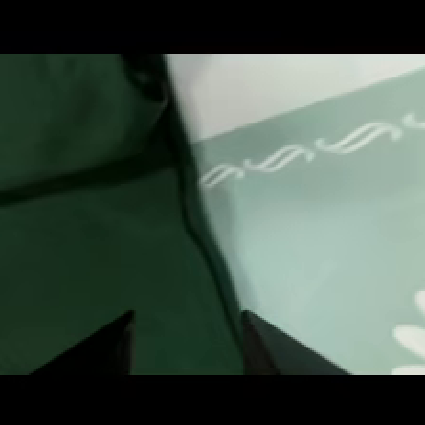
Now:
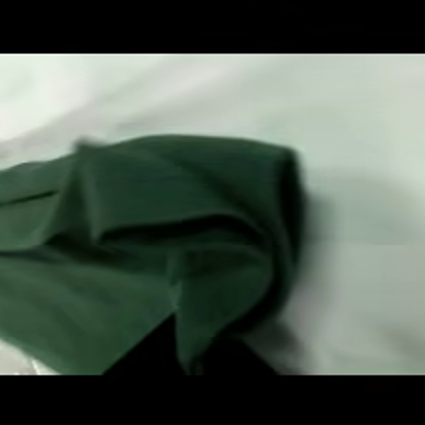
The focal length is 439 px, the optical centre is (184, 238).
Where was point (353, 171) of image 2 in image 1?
out of view
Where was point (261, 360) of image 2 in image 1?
on the gripper
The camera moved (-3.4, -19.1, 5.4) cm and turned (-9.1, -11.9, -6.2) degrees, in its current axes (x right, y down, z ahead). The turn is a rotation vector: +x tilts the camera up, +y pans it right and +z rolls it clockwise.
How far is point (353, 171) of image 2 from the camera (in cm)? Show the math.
In image 1: out of view, so can't triangulate
Estimated depth: about 13.3 cm
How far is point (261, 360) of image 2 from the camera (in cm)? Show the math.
In image 1: it moves with the camera, so can't triangulate
Estimated depth: about 14.1 cm
